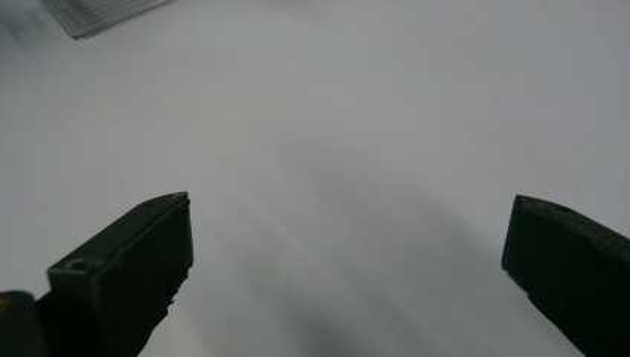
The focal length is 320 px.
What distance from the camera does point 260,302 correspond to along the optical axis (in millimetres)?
138

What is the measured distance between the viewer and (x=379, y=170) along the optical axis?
0.17m

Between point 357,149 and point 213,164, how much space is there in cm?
8.2

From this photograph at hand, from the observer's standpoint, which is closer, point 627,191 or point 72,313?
point 72,313

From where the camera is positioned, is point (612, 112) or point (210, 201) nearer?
point (210, 201)

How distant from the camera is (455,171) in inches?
6.77

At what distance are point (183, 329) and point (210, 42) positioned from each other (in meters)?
0.21

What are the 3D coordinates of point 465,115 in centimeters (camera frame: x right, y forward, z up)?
(9.2, 19.6, 3.8)

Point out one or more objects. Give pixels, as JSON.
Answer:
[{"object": "clear rack", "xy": [104, 15]}]

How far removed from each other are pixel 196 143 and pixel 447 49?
189 millimetres

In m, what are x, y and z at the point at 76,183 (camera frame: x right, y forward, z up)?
(-0.135, 0.181, -0.003)

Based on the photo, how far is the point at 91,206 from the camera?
172 mm

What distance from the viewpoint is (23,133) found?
20.8 centimetres

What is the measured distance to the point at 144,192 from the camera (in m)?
0.17

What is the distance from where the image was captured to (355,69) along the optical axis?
0.747 feet

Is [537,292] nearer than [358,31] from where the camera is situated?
Yes

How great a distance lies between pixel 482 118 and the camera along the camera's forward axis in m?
0.19

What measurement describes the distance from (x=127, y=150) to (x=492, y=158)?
21.1 cm
